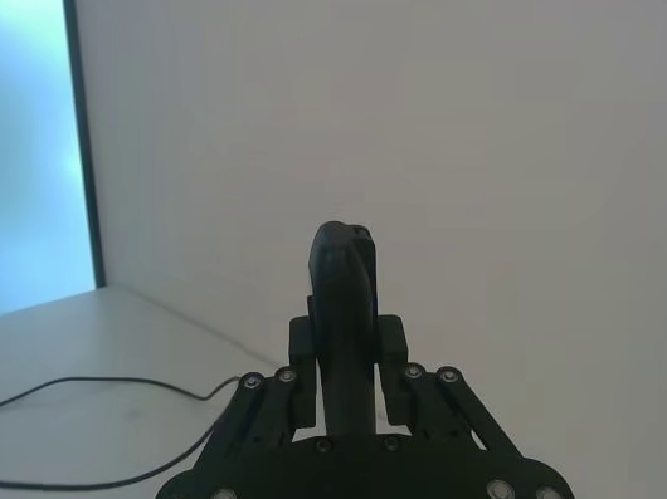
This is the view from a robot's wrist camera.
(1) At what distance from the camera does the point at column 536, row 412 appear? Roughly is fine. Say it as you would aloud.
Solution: Fifty-three centimetres
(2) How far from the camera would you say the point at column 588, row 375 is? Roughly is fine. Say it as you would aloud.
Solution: Forty-nine centimetres
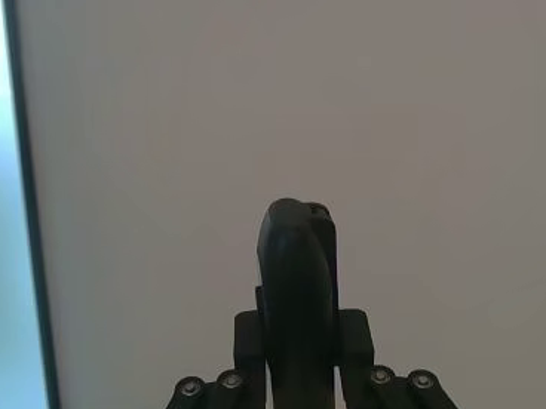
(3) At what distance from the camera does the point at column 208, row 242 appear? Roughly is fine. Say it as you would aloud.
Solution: Sixty-eight centimetres
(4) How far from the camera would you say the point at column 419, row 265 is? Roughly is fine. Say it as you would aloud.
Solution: Forty-eight centimetres
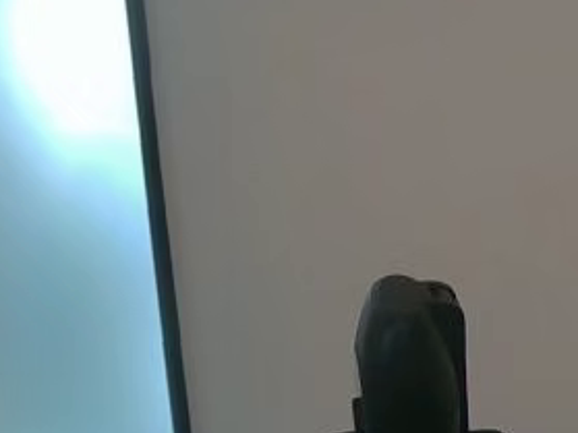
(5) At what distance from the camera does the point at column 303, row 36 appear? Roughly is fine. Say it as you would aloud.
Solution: Seventy-eight centimetres
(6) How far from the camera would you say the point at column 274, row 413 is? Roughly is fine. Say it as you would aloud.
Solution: Eighty-eight centimetres
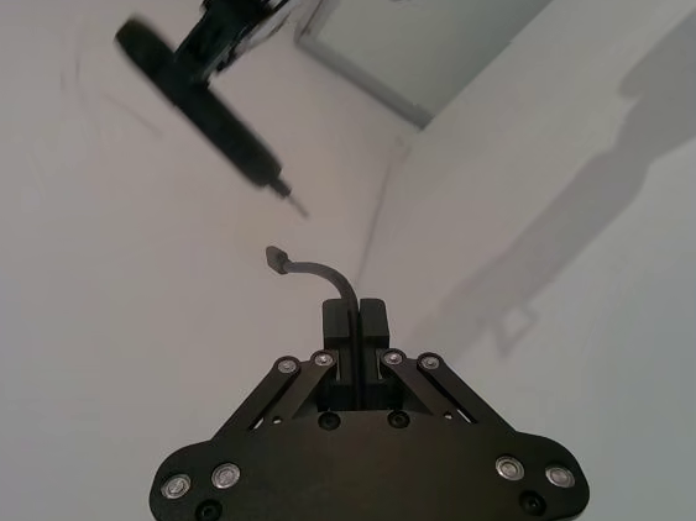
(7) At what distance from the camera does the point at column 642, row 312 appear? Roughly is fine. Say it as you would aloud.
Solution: Thirty-five centimetres
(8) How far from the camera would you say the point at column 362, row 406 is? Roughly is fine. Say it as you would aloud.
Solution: Fifteen centimetres
